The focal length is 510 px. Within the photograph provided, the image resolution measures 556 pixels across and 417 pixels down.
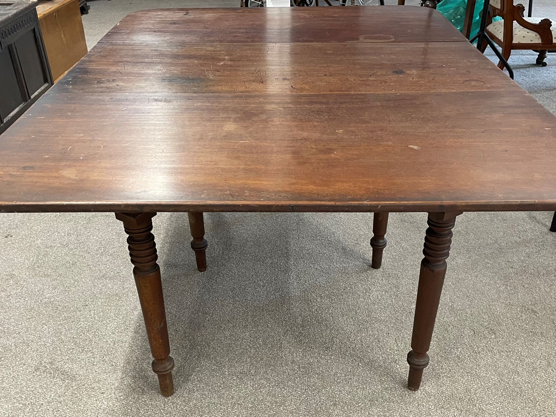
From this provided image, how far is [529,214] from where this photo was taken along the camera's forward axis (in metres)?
2.13

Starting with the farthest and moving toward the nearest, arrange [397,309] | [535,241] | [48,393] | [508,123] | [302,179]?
[535,241] > [397,309] > [48,393] > [508,123] > [302,179]

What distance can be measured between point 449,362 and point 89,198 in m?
1.10

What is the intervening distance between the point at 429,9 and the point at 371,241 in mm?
1110

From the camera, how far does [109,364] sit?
148 centimetres

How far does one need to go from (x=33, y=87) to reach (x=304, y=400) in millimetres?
2330

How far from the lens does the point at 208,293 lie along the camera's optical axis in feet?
5.73

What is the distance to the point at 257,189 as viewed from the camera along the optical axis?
3.13 feet

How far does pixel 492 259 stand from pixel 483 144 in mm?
929

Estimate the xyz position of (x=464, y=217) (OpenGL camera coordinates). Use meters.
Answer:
(0.79, -0.04, -2.14)

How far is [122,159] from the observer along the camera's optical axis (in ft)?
3.47

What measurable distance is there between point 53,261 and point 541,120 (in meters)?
1.66

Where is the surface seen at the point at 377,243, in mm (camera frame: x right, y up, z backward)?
(348, -123, -1768)

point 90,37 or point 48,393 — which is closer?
point 48,393

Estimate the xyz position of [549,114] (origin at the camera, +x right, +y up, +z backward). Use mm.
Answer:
(640, 220, -1192)

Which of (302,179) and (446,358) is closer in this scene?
(302,179)

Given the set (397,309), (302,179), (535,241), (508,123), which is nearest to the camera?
(302,179)

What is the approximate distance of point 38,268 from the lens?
1860mm

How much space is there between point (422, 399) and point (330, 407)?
0.82 feet

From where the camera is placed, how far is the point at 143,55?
1.66m

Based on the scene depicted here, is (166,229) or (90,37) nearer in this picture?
(166,229)

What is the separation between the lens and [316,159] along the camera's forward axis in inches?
41.3

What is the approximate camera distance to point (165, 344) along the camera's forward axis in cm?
130
